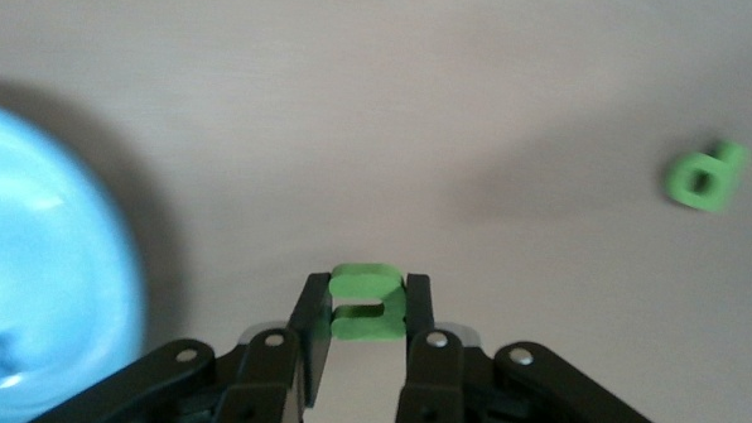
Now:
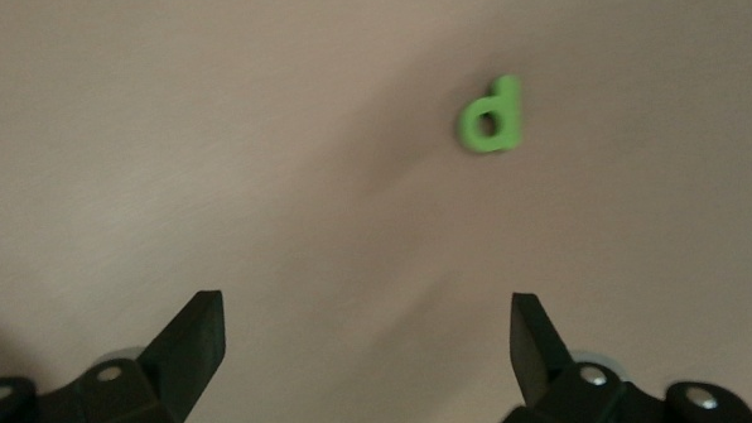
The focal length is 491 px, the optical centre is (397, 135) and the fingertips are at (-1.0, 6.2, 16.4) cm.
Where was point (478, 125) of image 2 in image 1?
[690, 178]
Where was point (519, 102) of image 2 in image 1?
[737, 174]
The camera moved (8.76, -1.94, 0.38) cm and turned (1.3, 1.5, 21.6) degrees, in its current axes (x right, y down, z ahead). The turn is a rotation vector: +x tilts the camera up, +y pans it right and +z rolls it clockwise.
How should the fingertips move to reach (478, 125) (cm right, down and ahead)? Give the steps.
In image 1: (690, 178)
Lens distortion: small
Corrected for the turn = (690, 178) rotated by (-1.3, -1.5, -21.6) degrees = (670, 81)
Disparity in x = 670 - 478 = 192 px
Pixels from centre = 670 - 397 = 273 px
Depth = (focal length * move right - pixels from centre * move ahead) / disparity = (491 * 8.76 - 273 * 0.38) / 192 = (4301.16 - 103.74) / 192 = 4197.42 / 192 = 21.9 cm
Right of the camera = (x - centre x) * depth / focal length = (478 - 397) * 21.9 / 491 = 3.6 cm
Down from the camera = (y - centre y) * depth / focal length = (125 - 135) * 21.9 / 491 = -0.4 cm
Offset = (right, down, depth) - fingertips = (3.6, -0.4, 21.9) - (-1.0, 6.2, 16.4) = (4.6, -6.6, 5.5) cm
If I closed now, would that point be between the fingertips? no
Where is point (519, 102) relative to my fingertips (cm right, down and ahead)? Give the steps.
In image 1: (737, 174)
Lens distortion: small
Corrected for the turn = (737, 174) rotated by (-1.3, -1.5, -21.6) degrees = (711, 61)
Disparity in x = 711 - 519 = 192 px
Pixels from centre = 711 - 397 = 314 px
Depth = (focal length * move right - pixels from centre * move ahead) / disparity = (491 * 8.76 - 314 * 0.38) / 192 = (4301.16 - 119.32) / 192 = 4181.84 / 192 = 21.8 cm
Right of the camera = (x - centre x) * depth / focal length = (519 - 397) * 21.8 / 491 = 5.4 cm
Down from the camera = (y - centre y) * depth / focal length = (102 - 135) * 21.8 / 491 = -1.5 cm
Offset = (right, down, depth) - fingertips = (5.4, -1.5, 21.8) - (-1.0, 6.2, 16.4) = (6.4, -7.7, 5.4) cm
If I closed now, would that point be between the fingertips? no
